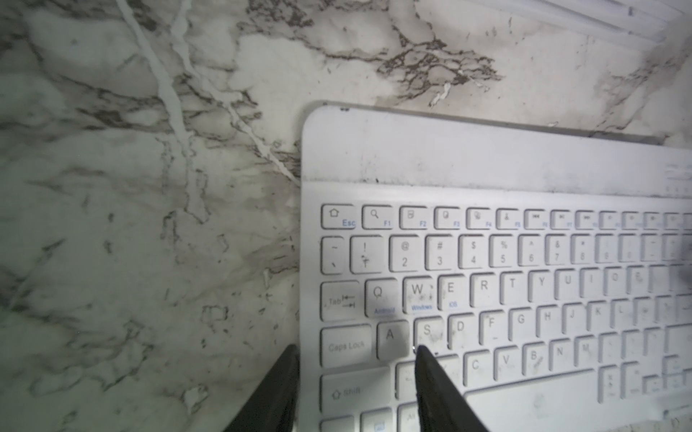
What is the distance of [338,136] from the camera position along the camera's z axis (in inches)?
3.74

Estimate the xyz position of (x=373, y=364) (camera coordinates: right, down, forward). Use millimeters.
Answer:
(7, 51, 91)

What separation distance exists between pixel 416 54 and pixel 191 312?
12.8 centimetres

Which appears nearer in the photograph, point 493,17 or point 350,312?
point 350,312

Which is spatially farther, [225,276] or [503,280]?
[503,280]

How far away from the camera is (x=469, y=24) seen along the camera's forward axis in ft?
0.36

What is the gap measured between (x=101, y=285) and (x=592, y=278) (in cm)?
20.4

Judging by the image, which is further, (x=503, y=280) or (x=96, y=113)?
(x=503, y=280)

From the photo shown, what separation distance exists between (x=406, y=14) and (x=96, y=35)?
108 millimetres

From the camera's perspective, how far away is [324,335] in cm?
8.7

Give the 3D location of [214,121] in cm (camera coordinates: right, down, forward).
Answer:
(-4.8, -3.2, 8.4)

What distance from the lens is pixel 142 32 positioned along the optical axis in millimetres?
77

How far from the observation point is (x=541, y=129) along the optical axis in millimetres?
124

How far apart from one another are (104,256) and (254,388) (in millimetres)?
65

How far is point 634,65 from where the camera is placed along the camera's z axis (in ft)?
0.47

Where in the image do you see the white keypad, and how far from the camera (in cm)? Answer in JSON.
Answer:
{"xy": [487, 284], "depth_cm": 10.5}

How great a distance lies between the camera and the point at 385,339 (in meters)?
0.09

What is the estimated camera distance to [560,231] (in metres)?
0.12
